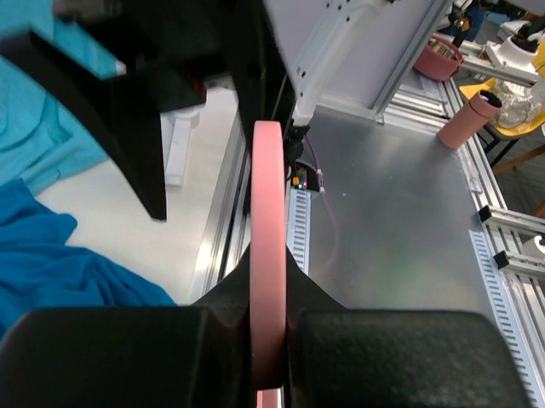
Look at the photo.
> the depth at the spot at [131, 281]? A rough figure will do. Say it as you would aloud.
forty centimetres
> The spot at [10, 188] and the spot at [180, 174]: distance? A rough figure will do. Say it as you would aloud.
twenty-three centimetres
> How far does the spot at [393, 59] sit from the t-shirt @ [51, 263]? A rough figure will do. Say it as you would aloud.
seventy-six centimetres
